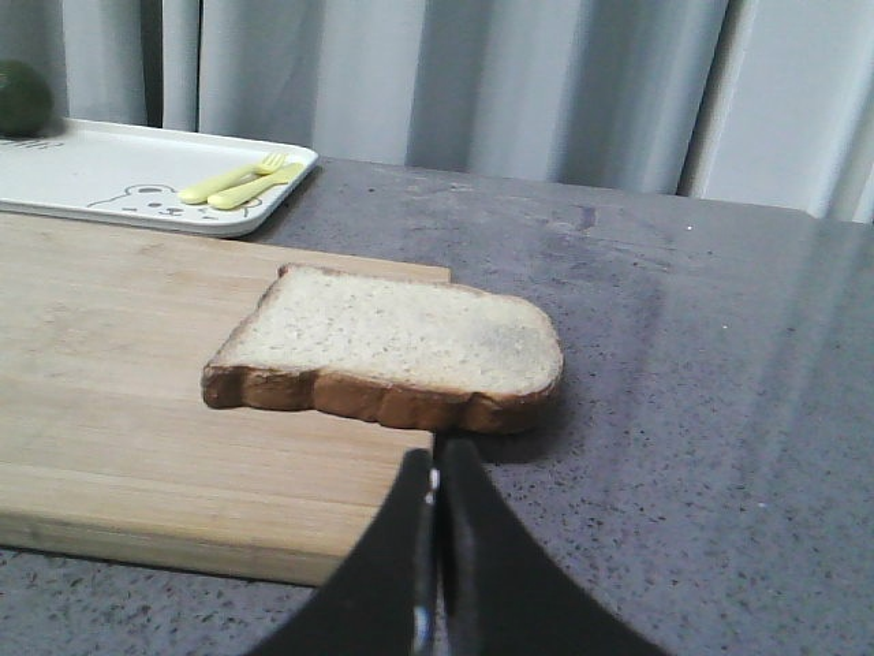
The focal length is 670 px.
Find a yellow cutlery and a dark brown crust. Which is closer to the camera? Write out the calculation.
Yellow cutlery: pixel (239, 185), depth: about 56.9 cm
Dark brown crust: pixel (362, 398), depth: about 25.4 cm
Depths: 25.4 < 56.9
Closer to the camera: dark brown crust
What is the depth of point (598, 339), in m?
0.381
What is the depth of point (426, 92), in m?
0.720
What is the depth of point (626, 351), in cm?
37.0
